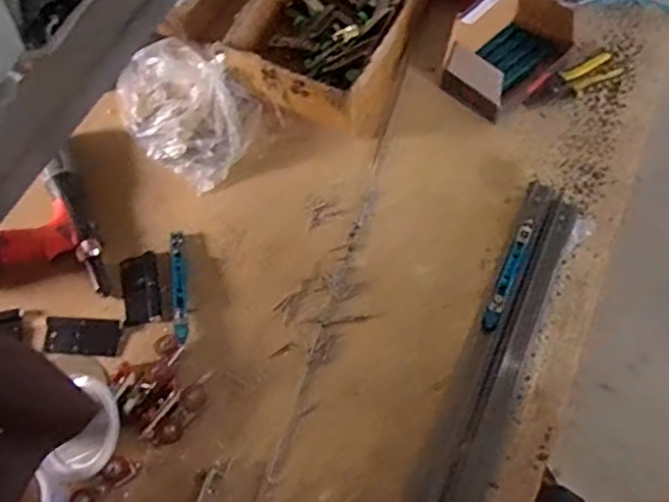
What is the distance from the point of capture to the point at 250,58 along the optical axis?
91.1 centimetres

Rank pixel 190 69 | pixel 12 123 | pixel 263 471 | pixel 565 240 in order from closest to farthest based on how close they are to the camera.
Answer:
1. pixel 12 123
2. pixel 263 471
3. pixel 565 240
4. pixel 190 69

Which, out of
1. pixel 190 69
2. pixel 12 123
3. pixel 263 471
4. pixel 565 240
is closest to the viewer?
pixel 12 123

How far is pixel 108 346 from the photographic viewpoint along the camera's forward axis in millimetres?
815

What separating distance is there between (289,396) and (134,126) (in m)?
0.476

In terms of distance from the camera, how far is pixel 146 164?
932mm

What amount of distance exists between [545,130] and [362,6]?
0.359 metres

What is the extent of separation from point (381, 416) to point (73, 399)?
35.5 centimetres

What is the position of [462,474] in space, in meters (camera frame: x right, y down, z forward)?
(0.146, 0.256, 0.727)

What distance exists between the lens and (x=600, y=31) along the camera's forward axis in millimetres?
1036

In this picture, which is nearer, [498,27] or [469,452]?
[469,452]

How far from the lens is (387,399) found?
781 millimetres

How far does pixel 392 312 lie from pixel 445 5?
1.889ft

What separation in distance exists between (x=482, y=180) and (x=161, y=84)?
50.1 cm

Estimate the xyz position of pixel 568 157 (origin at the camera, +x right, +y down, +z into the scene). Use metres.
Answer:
(0.341, -0.136, 0.925)

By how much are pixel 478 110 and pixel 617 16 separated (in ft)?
1.033

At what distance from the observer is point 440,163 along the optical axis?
0.925 meters

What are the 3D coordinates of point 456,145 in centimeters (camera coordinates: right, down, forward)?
(18.0, -15.5, 93.6)

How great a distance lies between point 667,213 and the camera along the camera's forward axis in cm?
190.9

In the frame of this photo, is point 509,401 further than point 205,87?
No

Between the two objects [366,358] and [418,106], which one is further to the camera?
[418,106]

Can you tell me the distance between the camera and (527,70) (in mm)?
979

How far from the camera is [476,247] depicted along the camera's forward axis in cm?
86.8
